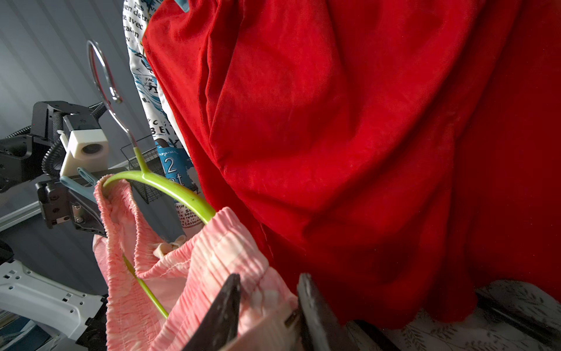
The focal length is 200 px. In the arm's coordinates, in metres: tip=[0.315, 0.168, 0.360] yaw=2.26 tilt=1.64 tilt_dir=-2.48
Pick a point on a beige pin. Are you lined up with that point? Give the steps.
Beige pin: pixel (266, 331)
Where the gripper would land if it went straight down: (273, 284)
Error right in the image ≈ 0.000 m
Error up in the image ≈ -0.025 m
Image right, in the arm's axes = (cos(yaw), sin(yaw)) = (cos(2.26), sin(2.26)) = (-0.636, 0.772)
Image up, in the arm's axes = (-sin(yaw), cos(yaw)) = (-0.772, -0.636)
Move = error right * image right + error up * image up = 0.000 * (-0.636, 0.772) + (-0.025) * (-0.772, -0.636) = (0.019, 0.016) m
Goal = tip + move = (0.315, 0.168) + (0.019, 0.016) = (0.334, 0.184) m
Length of the move = sqrt(0.019^2 + 0.016^2) = 0.025 m
Lined up (within 0.02 m)? 0.025 >= 0.02, so no
